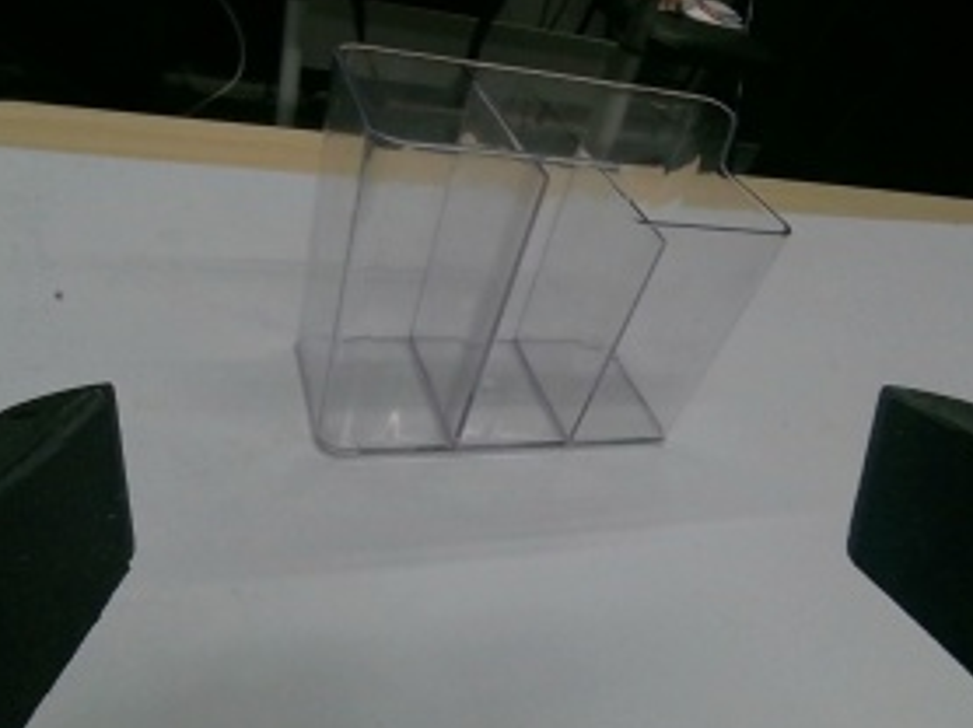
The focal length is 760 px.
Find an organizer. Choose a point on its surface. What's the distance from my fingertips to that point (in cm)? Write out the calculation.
Where the fingertips would meet: pixel (505, 456), depth ≈ 11.4 cm
Organizer: pixel (547, 246), depth ≈ 20.8 cm
Ahead = object depth − fingertip depth = 20.8 − 11.4 = 9.4 cm
Right of the fingertips ≈ 1.9 cm
Down from the fingertips ≈ -5.1 cm
Distance = √(ahead² + right² + down²) = √(9.4² + 1.9² + (-5.1)²) = 10.9 cm
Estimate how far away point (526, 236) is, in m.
0.197
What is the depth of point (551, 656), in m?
0.198
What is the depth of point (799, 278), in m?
0.400
